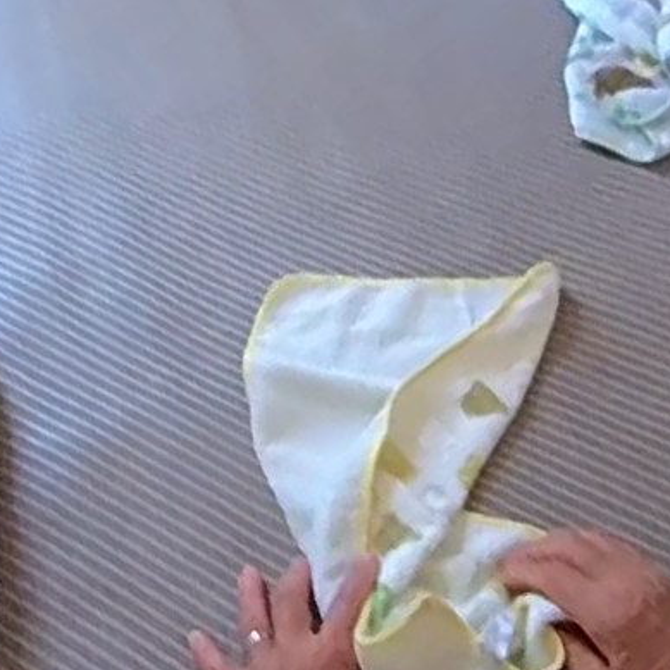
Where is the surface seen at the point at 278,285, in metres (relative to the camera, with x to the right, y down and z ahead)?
(-0.044, -0.038, 0.779)

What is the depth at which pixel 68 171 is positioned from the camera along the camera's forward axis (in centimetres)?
86.5

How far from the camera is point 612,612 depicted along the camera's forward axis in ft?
1.879

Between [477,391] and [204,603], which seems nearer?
[204,603]

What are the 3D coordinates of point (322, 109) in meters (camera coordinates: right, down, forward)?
(-0.011, -0.197, 0.889)

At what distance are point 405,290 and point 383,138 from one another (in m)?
0.163

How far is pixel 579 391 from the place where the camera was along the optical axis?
733 millimetres

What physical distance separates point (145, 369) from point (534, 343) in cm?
28.6

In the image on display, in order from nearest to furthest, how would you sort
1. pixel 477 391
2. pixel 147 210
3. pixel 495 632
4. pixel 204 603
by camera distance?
pixel 495 632 < pixel 204 603 < pixel 477 391 < pixel 147 210

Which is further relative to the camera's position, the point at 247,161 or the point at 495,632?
the point at 247,161

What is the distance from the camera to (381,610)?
0.594 m

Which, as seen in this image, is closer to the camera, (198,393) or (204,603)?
(204,603)

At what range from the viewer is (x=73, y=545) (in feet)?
2.178

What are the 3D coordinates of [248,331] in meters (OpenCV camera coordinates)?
(-0.065, -0.002, 0.763)

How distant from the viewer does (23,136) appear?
0.888 meters

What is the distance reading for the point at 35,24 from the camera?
38.59 inches

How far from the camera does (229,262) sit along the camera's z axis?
31.97 inches

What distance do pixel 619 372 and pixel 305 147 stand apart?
32.3 centimetres

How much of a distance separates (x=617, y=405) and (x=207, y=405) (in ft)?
0.962

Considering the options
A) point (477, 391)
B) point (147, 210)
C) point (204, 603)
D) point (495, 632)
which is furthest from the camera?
point (147, 210)

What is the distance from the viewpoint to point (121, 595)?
2.114ft

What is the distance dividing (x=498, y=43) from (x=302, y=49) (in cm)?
17.6

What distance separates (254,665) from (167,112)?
20.12 inches
